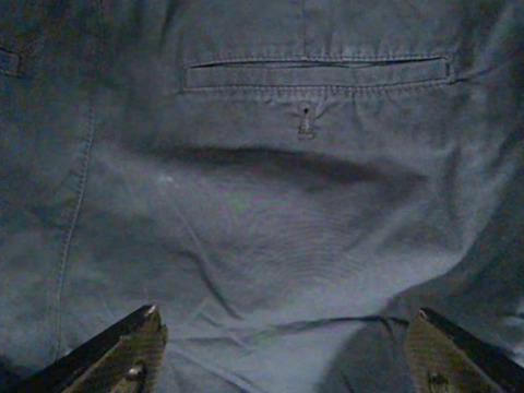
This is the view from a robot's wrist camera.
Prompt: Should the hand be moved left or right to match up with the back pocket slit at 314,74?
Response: right

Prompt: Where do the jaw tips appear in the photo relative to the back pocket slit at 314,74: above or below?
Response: below

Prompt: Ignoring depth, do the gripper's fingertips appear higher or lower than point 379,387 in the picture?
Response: higher

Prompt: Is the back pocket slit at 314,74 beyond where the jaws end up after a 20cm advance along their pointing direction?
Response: nope

